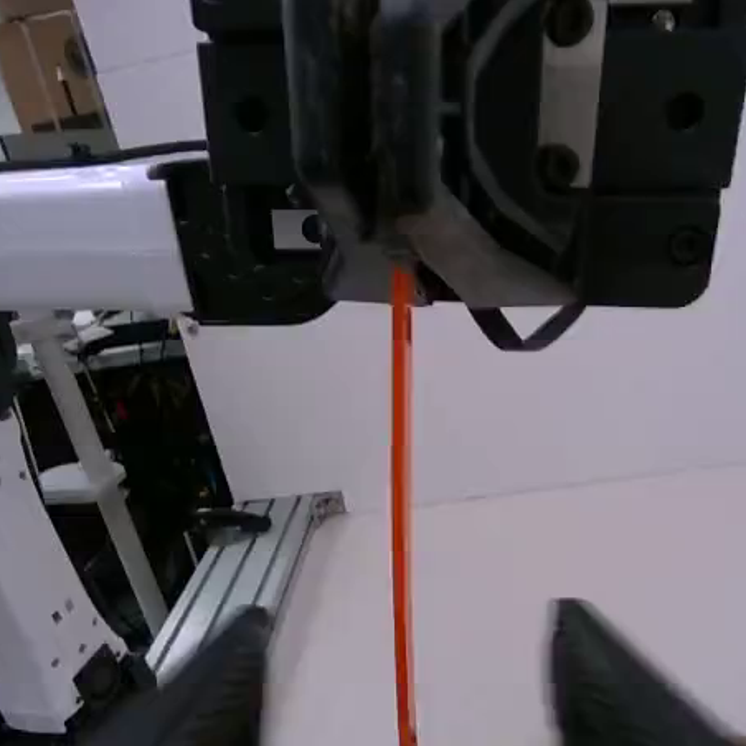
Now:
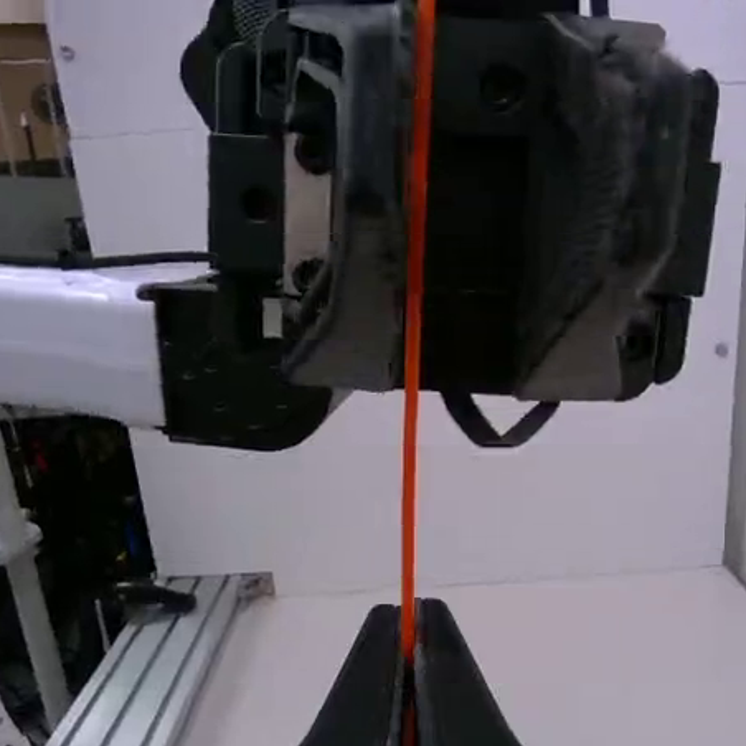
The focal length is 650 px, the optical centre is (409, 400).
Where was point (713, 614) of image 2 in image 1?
out of view
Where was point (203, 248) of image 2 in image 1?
hidden
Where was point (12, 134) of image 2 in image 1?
[51, 91]
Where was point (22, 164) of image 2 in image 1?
[65, 120]
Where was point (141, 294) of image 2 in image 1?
[151, 174]
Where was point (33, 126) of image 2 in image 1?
[70, 80]
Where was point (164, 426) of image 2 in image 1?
[192, 311]
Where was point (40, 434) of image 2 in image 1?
[116, 385]
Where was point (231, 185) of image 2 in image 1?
moved
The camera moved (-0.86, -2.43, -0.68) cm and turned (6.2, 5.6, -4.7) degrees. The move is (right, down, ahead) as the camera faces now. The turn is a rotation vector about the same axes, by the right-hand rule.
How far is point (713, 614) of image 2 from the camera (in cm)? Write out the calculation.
Same point in image 1: out of view, so can't triangulate
Depth ≈ 78.8 cm
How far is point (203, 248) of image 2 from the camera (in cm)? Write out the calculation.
Same point in image 1: hidden, so can't triangulate
Depth ≈ 76.0 cm
